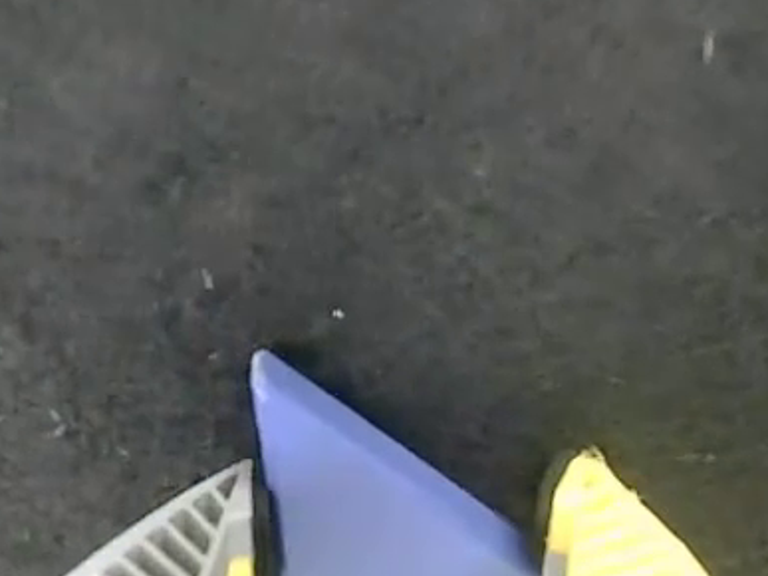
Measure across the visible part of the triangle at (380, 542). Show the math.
Actual size ≈ 3.2 cm
Edges: (281, 557), (509, 524)
Size in pixels = √((509 − 281)² + (557 − 524)²) = 230 px
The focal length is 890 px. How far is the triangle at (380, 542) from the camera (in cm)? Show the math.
Depth = focal length × actual size ÷ size in pixels = 890 × 3.2 ÷ 230 = 12.4 cm
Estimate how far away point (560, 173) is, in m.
0.107
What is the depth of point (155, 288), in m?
0.115
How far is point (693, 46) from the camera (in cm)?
10.0
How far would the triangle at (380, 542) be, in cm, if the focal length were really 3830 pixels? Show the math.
Depth = focal length × actual size ÷ size in pixels = 3830 × 3.2 ÷ 230 = 53.3 cm
